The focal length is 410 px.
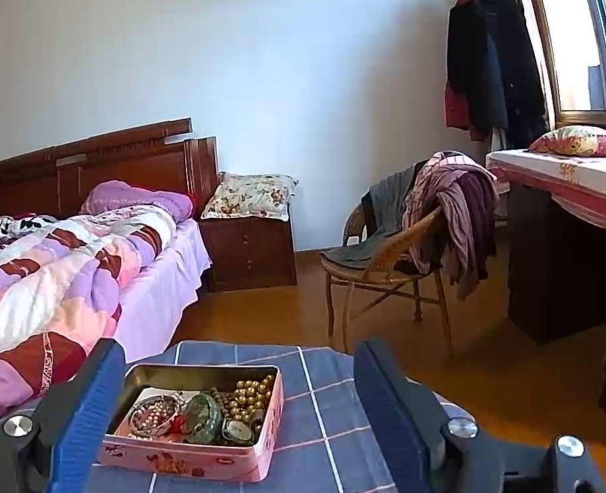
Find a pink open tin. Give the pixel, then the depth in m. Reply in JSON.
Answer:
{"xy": [197, 460], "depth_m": 0.341}

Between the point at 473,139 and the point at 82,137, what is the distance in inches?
100.98

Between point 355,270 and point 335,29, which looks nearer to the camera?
point 355,270

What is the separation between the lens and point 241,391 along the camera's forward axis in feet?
1.481

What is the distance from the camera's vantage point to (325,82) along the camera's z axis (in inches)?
96.42

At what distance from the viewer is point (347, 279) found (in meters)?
1.369

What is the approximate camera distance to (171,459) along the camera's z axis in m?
0.344

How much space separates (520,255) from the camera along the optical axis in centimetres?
155.9

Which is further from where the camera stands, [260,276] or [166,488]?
[260,276]

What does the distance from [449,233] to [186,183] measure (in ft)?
5.397

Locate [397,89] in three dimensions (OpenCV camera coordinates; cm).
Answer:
(64.6, -101.4, 247.9)

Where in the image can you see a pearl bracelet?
(151, 413)

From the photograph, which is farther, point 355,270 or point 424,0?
point 424,0

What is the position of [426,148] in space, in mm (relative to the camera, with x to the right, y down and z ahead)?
(845, -640, 2581)

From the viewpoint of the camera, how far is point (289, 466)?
0.362 m

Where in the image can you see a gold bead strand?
[252, 393]

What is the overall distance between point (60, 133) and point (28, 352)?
90.79 inches

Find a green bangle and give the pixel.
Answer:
(204, 417)

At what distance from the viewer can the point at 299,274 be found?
2.519 m

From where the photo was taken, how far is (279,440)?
1.324ft

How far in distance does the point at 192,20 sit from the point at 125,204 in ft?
4.314
